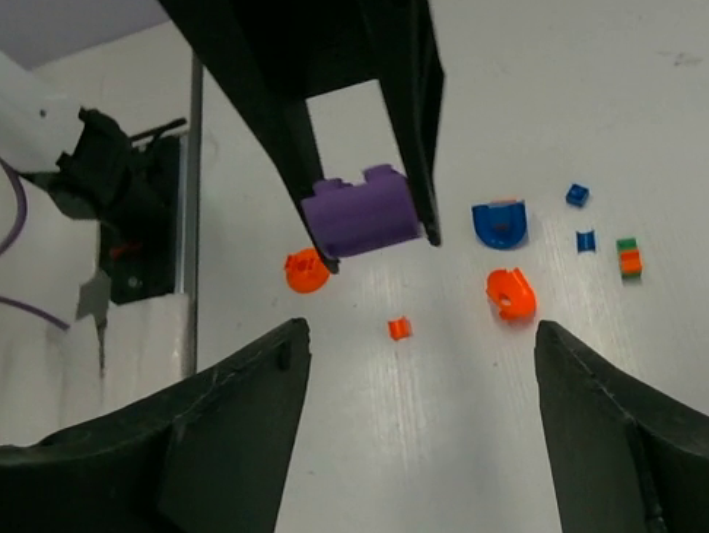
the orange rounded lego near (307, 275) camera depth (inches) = 22
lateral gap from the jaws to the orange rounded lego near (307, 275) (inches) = left: 5
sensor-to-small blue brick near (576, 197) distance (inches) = 20
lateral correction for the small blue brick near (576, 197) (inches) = right: 5
